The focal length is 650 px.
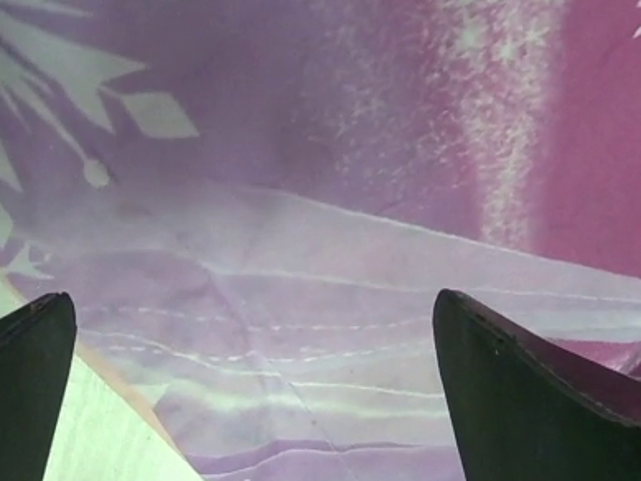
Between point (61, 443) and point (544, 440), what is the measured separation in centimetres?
17.3

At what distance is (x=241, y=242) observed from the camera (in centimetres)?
18.8

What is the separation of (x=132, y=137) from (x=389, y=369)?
0.412ft

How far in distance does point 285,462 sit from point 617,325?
0.432 feet

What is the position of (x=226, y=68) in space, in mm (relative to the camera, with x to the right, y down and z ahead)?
(-23, -43, 157)

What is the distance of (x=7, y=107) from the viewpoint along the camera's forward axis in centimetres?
14.8

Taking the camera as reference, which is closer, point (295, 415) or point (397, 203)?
point (397, 203)

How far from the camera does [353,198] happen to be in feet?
0.615

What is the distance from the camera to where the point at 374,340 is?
8.80 inches

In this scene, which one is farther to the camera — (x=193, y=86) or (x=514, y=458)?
(x=193, y=86)

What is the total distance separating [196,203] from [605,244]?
13.6 cm

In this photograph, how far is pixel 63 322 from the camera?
0.136m

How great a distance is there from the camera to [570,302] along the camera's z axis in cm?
23.4

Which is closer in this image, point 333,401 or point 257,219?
point 257,219

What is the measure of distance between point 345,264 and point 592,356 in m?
0.113

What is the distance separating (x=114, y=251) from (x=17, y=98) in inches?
2.01

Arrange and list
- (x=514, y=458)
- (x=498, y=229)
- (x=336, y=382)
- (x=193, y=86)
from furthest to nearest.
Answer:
(x=336, y=382), (x=498, y=229), (x=193, y=86), (x=514, y=458)

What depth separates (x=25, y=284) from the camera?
0.177m

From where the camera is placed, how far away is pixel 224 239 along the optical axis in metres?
0.186

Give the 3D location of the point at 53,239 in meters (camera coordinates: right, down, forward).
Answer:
(-0.074, 0.000, 0.171)

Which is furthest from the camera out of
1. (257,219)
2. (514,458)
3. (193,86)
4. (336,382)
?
(336,382)

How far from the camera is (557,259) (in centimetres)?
22.1

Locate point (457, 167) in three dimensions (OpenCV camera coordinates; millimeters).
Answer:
(39, -21, 191)
